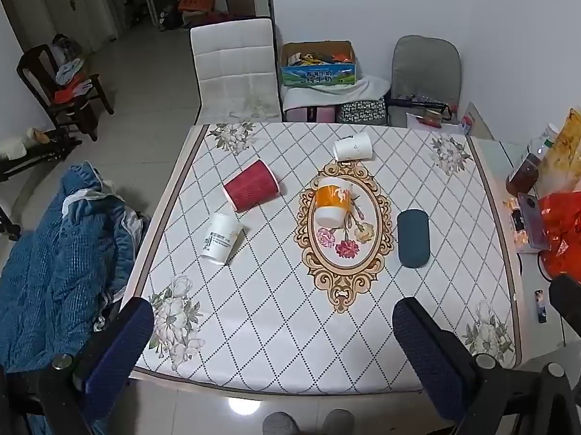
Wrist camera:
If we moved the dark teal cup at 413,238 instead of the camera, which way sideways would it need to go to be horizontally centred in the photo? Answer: Left
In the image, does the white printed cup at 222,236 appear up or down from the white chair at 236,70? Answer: Down
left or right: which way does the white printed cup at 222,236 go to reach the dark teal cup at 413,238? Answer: Right
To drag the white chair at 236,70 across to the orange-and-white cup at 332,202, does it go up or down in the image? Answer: Down
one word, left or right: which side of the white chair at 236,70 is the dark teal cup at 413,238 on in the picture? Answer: Right
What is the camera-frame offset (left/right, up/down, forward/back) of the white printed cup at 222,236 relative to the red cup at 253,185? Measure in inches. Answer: Left by 2.3 inches, down by 4.2 inches, back by 2.3 inches
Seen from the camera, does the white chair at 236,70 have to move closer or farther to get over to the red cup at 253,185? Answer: Closer
